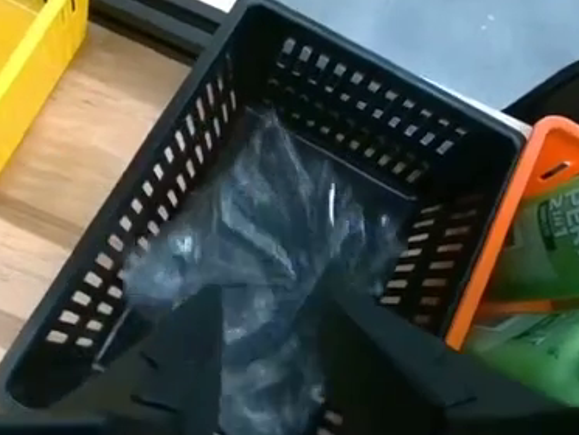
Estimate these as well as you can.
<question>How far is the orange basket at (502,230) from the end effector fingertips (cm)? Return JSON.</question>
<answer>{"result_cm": 9}</answer>
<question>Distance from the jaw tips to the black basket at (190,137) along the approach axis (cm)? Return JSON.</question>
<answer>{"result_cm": 8}</answer>
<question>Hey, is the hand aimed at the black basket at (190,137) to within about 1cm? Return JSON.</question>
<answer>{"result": false}</answer>
